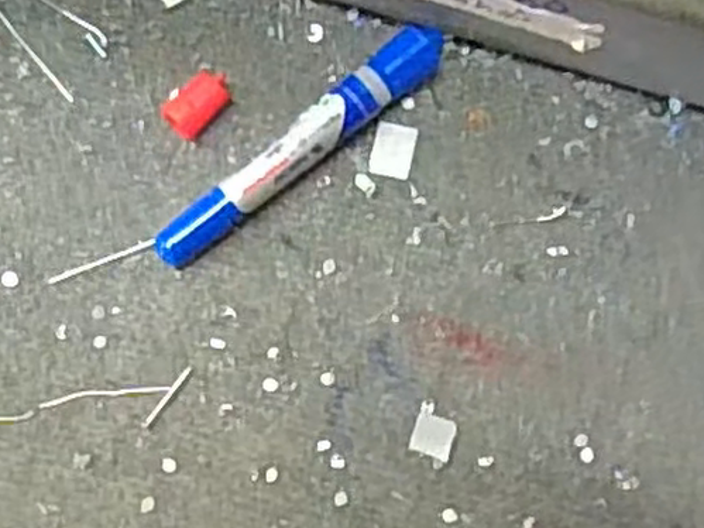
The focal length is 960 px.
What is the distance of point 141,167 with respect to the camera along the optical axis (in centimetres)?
38.0

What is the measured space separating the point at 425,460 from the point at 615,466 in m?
0.076

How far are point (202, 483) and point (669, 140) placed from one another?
23.6cm

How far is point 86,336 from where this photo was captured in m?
0.373

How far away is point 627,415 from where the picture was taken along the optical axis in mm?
397

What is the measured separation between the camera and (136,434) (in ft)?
1.224

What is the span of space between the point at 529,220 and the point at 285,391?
121 mm

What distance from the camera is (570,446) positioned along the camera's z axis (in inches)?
15.44

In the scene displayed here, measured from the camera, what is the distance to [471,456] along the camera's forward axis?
1.269ft

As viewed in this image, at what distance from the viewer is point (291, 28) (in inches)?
15.32

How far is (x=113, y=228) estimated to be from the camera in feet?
1.237

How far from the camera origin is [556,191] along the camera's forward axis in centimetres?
39.8

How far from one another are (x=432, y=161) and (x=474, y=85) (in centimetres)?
3.7

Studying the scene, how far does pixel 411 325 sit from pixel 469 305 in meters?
0.025

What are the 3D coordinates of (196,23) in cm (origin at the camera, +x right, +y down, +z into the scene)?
(-6.3, -9.8, 38.5)

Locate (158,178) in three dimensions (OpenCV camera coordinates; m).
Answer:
(-0.078, -0.034, 0.380)

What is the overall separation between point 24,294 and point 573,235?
22.2cm

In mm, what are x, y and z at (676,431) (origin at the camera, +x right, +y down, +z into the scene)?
(130, 67, 398)
